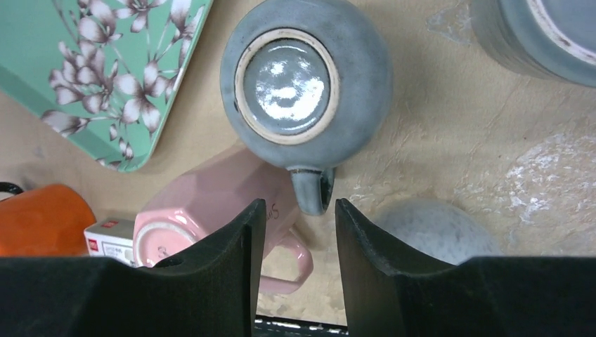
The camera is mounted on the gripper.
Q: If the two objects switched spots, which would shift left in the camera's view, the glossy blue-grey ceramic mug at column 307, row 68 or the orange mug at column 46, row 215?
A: the glossy blue-grey ceramic mug
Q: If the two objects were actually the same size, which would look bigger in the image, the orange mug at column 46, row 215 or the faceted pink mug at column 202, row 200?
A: the faceted pink mug
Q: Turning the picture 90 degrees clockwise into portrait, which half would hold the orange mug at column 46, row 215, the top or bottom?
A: top
